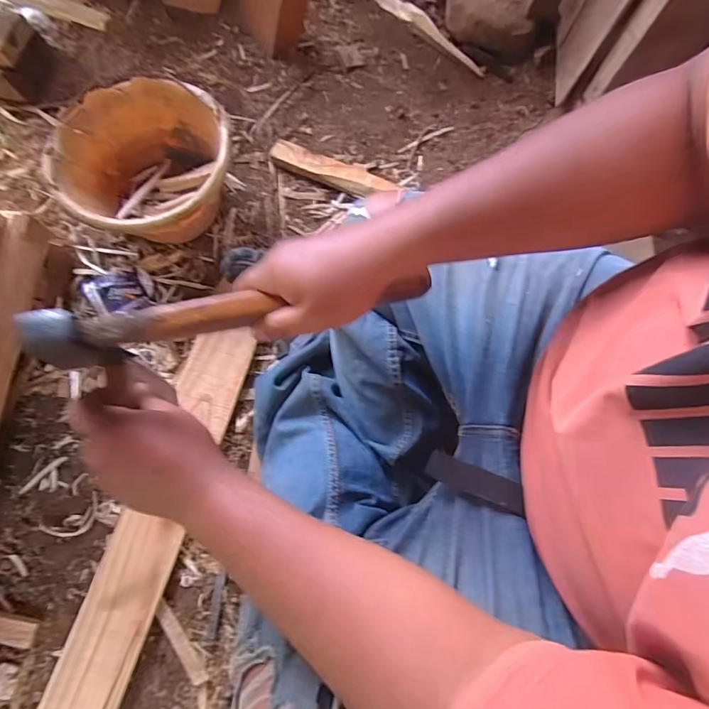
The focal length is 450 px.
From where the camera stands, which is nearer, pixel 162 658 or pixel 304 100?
pixel 162 658

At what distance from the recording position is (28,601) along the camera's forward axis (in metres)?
0.607

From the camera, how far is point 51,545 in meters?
0.631

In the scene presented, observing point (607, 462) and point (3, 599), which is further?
point (3, 599)

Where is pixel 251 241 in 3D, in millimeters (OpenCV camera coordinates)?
(-181, -200, 787)

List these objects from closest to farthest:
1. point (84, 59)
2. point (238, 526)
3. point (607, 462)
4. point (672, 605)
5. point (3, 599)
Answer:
point (672, 605)
point (607, 462)
point (238, 526)
point (3, 599)
point (84, 59)

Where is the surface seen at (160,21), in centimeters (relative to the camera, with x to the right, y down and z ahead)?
(-38.3, -65.9, 88.3)

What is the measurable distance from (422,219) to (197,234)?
0.554 m

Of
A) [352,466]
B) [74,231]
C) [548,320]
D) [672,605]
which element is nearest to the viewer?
[672,605]

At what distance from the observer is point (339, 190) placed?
2.643 ft

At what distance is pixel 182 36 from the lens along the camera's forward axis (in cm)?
87.4

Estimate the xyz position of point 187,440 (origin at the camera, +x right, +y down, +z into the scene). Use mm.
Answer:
(-138, 71, 369)

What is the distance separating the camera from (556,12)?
2.660 ft

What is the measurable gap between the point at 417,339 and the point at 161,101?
1.865 ft

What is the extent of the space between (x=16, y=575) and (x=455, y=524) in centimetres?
60.9

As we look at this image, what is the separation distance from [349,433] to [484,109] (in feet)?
2.176

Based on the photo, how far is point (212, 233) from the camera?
30.76 inches

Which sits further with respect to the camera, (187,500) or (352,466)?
(352,466)

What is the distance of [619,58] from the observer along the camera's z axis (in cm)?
61.9

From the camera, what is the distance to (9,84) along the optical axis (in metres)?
0.816

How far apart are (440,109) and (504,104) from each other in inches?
4.58

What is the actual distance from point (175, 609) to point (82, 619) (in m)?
0.115

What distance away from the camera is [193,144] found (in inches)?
30.01
